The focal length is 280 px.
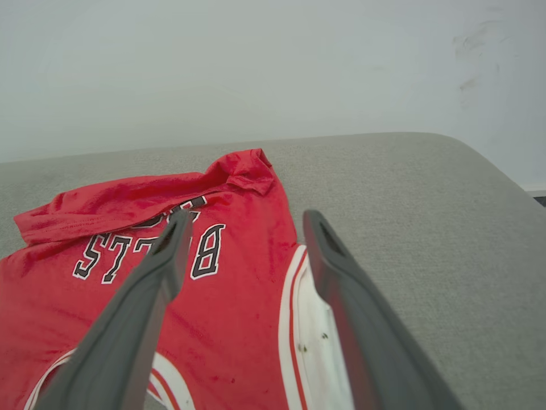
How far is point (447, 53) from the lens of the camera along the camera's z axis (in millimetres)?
576

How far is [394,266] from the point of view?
274 millimetres

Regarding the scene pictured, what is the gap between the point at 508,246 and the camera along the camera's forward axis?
0.975ft

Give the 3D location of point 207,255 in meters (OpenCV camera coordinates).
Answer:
(-0.067, 0.052, 0.278)

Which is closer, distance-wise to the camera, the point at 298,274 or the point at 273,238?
the point at 298,274

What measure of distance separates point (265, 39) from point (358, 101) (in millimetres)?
240

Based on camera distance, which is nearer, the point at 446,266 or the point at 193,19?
the point at 446,266

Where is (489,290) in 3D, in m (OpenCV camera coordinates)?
(0.190, 0.076, 0.260)

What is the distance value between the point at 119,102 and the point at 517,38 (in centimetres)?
83.9

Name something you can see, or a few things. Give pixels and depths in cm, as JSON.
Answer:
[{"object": "garment", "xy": [233, 296], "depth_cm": 24.5}]

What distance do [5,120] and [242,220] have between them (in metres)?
0.75

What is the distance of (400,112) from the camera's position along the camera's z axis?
0.65m

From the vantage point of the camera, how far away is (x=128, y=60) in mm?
549

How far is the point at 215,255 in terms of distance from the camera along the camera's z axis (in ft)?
0.91

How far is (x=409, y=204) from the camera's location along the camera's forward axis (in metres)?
0.34

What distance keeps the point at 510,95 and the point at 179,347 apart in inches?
31.53

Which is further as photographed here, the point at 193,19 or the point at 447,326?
the point at 193,19

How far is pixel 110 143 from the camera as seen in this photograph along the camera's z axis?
26.07 inches
